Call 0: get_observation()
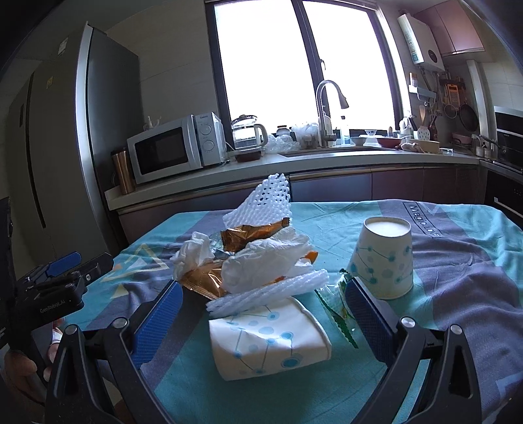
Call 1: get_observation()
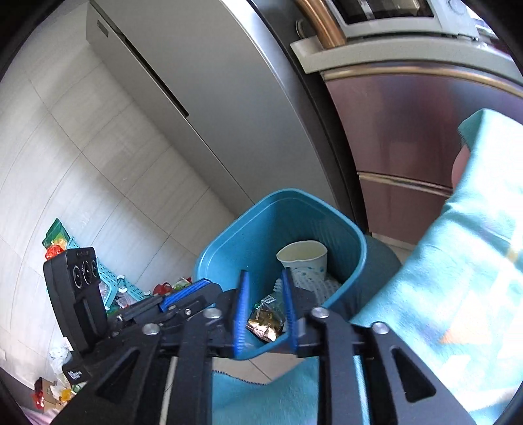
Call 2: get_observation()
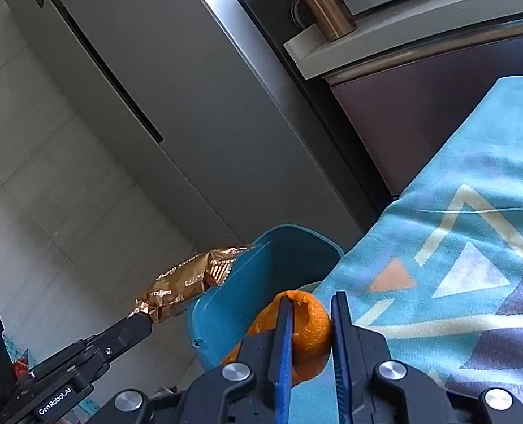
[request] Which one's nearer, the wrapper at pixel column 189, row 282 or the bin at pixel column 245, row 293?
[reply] The wrapper
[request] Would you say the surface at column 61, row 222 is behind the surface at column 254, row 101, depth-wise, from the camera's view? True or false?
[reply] True
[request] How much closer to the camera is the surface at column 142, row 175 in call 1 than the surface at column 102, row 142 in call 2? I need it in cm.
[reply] 28.9 centimeters
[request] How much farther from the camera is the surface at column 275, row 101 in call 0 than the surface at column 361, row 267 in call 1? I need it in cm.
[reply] 100.1 centimeters
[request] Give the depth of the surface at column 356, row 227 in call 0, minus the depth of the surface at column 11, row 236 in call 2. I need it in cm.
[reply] -72.9 centimeters
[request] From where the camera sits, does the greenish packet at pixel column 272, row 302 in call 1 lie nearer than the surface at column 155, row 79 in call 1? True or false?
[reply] True
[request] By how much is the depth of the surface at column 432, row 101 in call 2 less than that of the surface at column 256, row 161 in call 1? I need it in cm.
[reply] 18.0 centimeters
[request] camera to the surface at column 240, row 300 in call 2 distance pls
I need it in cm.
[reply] 48.8 centimeters
